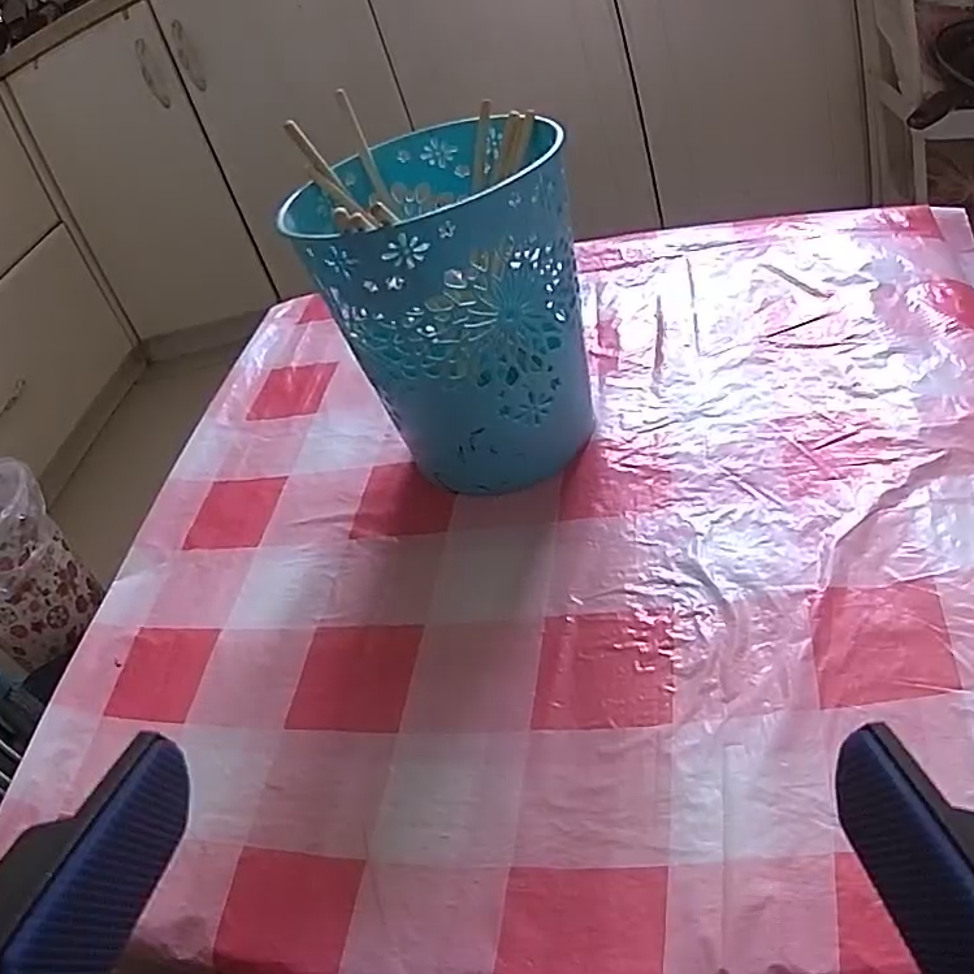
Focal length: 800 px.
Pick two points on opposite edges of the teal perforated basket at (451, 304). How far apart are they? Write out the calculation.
Physical size ≈ 11.0 cm
Opposite edges: (337, 322), (579, 296)
Size in pixels = √((579 − 337)² + (322 − 296)²) = 243 px
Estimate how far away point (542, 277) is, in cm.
33.6
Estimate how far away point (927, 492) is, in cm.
32.8
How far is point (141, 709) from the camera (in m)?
0.356
